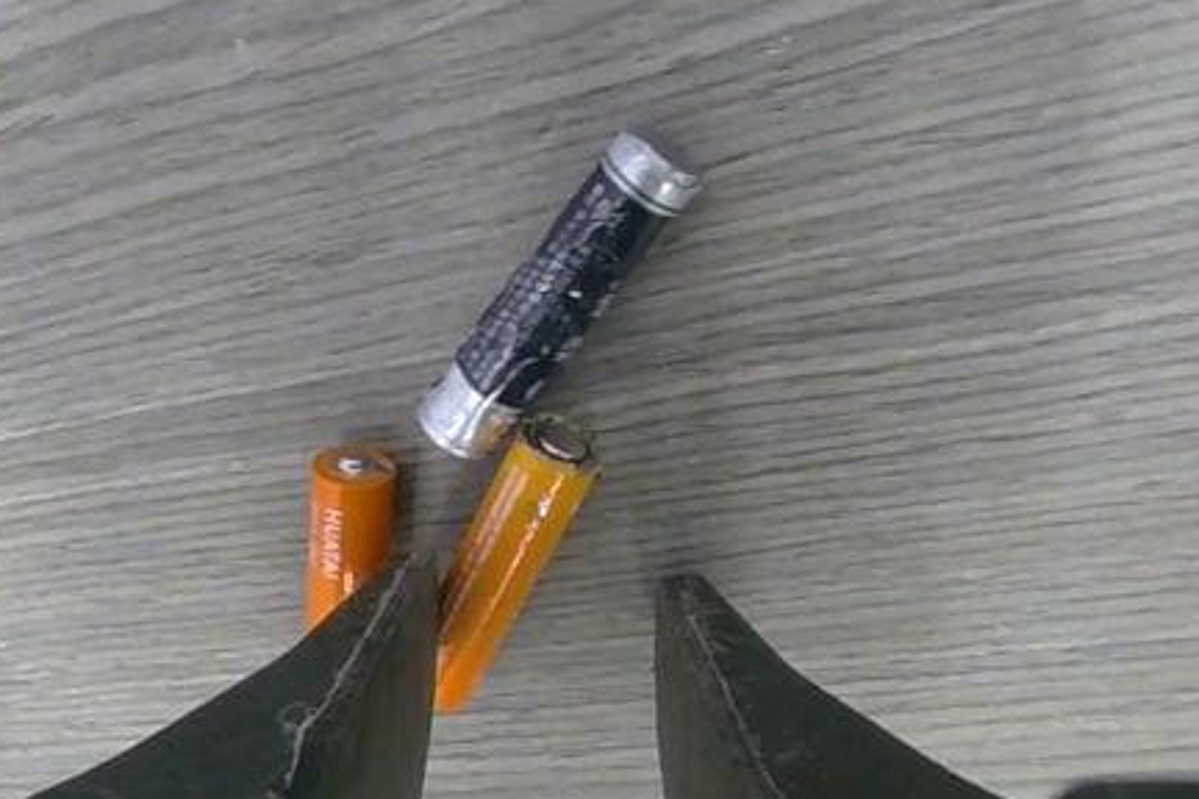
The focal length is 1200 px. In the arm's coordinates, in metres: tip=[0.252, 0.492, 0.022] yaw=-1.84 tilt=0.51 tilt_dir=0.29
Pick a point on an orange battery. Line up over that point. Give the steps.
Orange battery: pixel (548, 467)
Going straight down, the gripper lands at: (546, 594)
Error right in the picture ≈ 0.002 m
Error up in the picture ≈ 0.019 m
Picture right, in the arm's axes = (cos(yaw), sin(yaw)) = (cos(-1.84), sin(-1.84)) = (-0.266, -0.964)
Picture up, in the arm's axes = (-sin(yaw), cos(yaw)) = (0.964, -0.266)
Move = error right × picture right + error up × picture up = 0.002 × (-0.266, -0.964) + 0.019 × (0.964, -0.266) = (0.018, -0.007) m
Target = tip + move = (0.252, 0.492) + (0.018, -0.007) = (0.270, 0.485) m
Length of the move = √(0.018² + (-0.007)²) = 0.019 m
Lined up already (within 0.02 m)? 0.019 < 0.02, so yes
